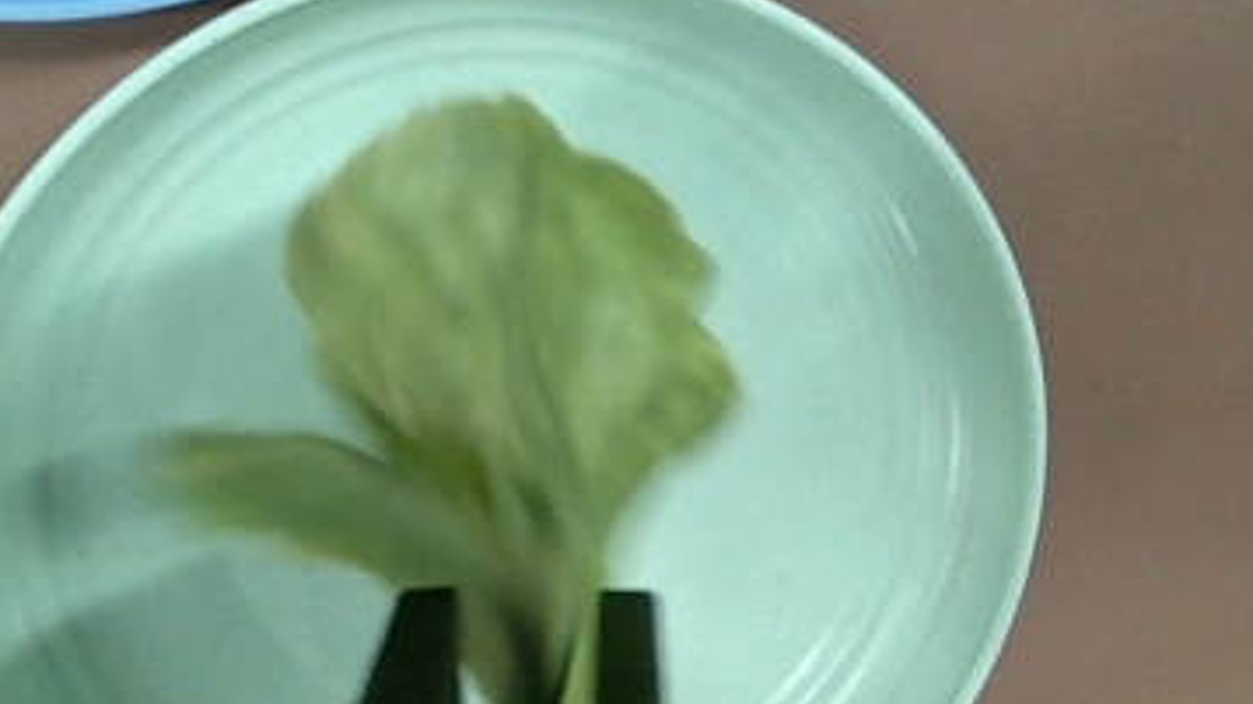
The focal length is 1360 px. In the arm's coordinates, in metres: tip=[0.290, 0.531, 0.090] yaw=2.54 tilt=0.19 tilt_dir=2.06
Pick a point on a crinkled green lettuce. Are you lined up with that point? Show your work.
Crinkled green lettuce: pixel (495, 281)
Spot straight below the gripper: (528, 656)
Gap right in the picture ≈ -0.001 m
Gap up in the picture ≈ 0.043 m
Picture right, in the arm's axes = (cos(yaw), sin(yaw)) = (cos(2.54), sin(2.54)) = (-0.824, 0.566)
Picture up, in the arm's axes = (-sin(yaw), cos(yaw)) = (-0.566, -0.824)
Move = gap right * picture right + gap up * picture up = -0.001 * (-0.824, 0.566) + 0.043 * (-0.566, -0.824) = (-0.024, -0.036) m
Goal = tip + move = (0.290, 0.531) + (-0.024, -0.036) = (0.266, 0.495) m
Distance to move = sqrt((-0.024)^2 + (-0.036)^2) = 0.043 m
Lined up (within 0.02 m)? 0.043 >= 0.02, so no
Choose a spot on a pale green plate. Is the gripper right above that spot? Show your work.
Pale green plate: pixel (838, 558)
Spot straight below the gripper: (528, 656)
Gap right in the picture ≈ 0.068 m
Gap up in the picture ≈ -0.035 m, ignoring height (the point only appears above the landing spot because of the viewpoint)
Picture right, in the arm's axes = (cos(yaw), sin(yaw)) = (cos(2.54), sin(2.54)) = (-0.824, 0.566)
Picture up, in the arm's axes = (-sin(yaw), cos(yaw)) = (-0.566, -0.824)
Move = gap right * picture right + gap up * picture up = 0.068 * (-0.824, 0.566) + (-0.035) * (-0.566, -0.824) = (-0.036, 0.067) m
Goal = tip + move = (0.290, 0.531) + (-0.036, 0.067) = (0.254, 0.598) m
Distance to move = sqrt((-0.036)^2 + 0.067^2) = 0.076 m
Lined up (within 0.02 m)? 0.076 >= 0.02, so no
